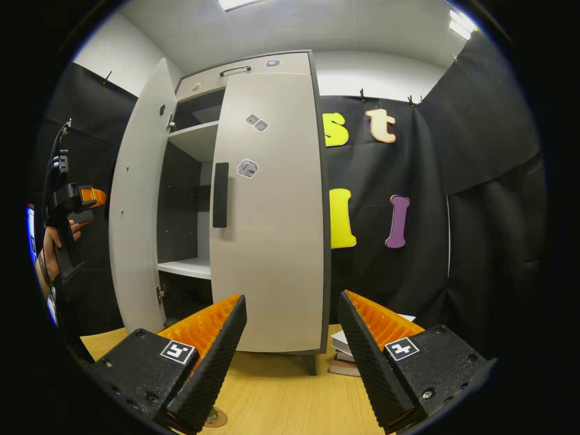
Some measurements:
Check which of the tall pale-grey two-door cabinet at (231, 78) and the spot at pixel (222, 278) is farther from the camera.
The tall pale-grey two-door cabinet at (231, 78).
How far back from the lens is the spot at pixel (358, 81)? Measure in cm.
120 centimetres.
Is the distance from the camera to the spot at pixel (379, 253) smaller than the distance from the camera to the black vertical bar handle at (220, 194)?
No.
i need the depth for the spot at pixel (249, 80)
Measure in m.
0.47 metres.
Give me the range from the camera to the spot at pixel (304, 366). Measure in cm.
45 centimetres.
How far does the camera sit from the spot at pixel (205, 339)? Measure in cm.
9 centimetres.
